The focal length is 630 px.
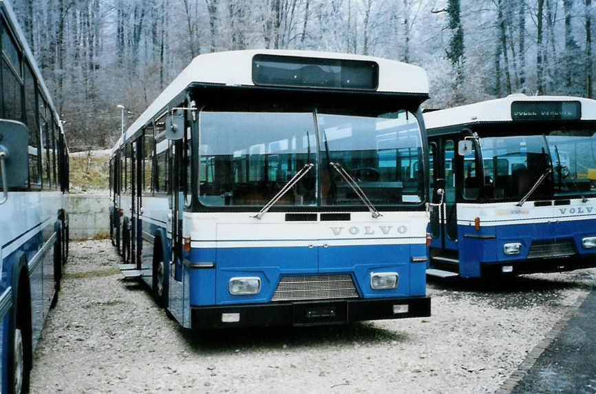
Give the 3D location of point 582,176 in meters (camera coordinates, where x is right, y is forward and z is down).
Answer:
(4.40, 9.74, -0.31)

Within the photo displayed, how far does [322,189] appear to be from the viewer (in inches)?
243

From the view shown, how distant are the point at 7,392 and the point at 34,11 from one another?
171ft

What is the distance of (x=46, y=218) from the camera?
668 cm

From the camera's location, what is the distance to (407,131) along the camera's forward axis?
655 centimetres

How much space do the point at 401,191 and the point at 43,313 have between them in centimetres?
383

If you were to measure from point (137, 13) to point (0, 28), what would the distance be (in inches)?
2157

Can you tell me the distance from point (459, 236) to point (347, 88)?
14.5ft

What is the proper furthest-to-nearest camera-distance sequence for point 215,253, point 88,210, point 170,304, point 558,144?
point 88,210
point 558,144
point 170,304
point 215,253

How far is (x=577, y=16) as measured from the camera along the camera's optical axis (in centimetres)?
2928

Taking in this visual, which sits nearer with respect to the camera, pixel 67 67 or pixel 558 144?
pixel 558 144

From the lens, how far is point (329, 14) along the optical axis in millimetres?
44781

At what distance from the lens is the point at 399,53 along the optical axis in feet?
139

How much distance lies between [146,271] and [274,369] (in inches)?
163

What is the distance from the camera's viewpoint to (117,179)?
1473 centimetres

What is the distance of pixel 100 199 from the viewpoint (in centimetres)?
2111

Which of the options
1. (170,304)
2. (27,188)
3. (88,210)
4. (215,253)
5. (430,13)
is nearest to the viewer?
(27,188)

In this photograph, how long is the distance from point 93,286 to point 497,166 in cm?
709

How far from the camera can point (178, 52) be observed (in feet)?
156

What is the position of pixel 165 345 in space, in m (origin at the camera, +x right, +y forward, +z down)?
(-1.41, 6.71, 1.58)

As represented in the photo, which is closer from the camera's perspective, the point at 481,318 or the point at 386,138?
the point at 386,138

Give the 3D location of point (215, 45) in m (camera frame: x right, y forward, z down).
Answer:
(-5.63, 42.72, -10.25)

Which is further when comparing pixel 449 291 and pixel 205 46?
pixel 205 46
